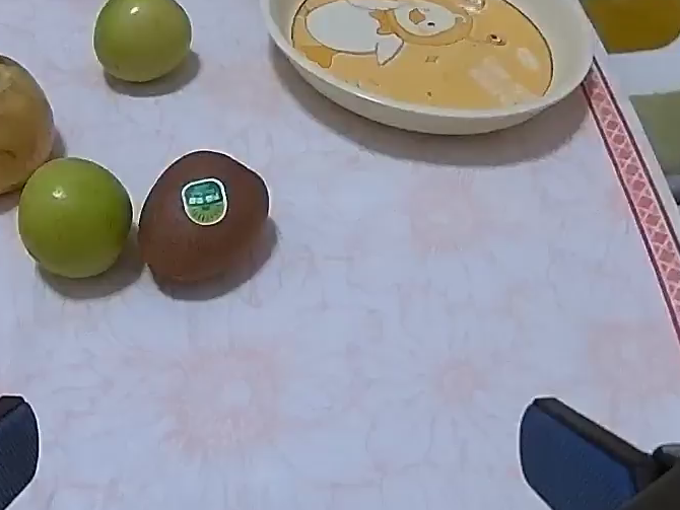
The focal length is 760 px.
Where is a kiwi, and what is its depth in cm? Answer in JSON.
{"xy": [203, 217], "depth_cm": 31.9}
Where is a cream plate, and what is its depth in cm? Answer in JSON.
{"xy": [417, 29], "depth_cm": 46.0}
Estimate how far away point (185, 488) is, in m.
0.28
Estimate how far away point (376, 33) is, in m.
0.46
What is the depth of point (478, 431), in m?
0.30
